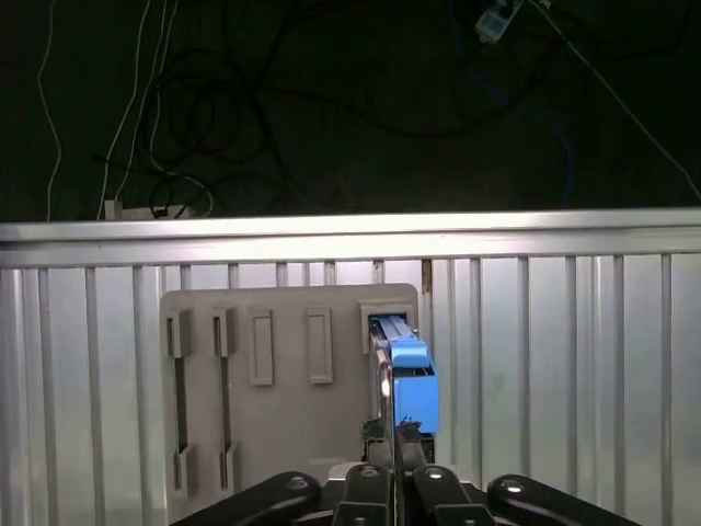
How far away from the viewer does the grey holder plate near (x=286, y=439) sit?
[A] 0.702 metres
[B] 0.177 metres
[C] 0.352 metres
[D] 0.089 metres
[C] 0.352 metres
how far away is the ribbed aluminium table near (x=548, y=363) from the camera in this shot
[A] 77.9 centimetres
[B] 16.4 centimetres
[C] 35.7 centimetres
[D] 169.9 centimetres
[C] 35.7 centimetres
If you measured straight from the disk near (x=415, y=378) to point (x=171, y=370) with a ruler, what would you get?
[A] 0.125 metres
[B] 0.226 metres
[B] 0.226 metres
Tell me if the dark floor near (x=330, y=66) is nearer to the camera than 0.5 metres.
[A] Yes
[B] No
[B] No
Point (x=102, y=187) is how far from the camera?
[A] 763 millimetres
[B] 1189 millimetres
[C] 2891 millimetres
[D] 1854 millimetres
[B] 1189 millimetres
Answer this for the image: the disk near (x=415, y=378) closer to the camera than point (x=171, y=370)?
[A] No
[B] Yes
[B] Yes
